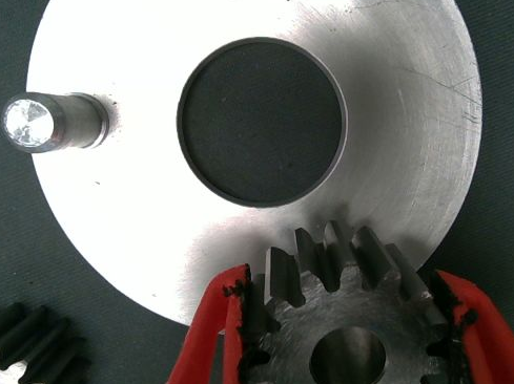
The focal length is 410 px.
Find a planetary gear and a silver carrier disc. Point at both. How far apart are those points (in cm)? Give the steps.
Planetary gear: at (346, 348), depth ≈ 8.5 cm
Silver carrier disc: at (168, 22), depth ≈ 11.3 cm
Gap in the image plane ≈ 9.2 cm
Depth gap = 11.3 − 8.5 = 2.8 cm
Distance = √(gap in the image plane² + depth gap²) = √(9.2² + 2.8²) = 9.6 cm
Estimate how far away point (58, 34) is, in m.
0.11
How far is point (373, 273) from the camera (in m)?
0.08
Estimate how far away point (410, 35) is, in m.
0.12
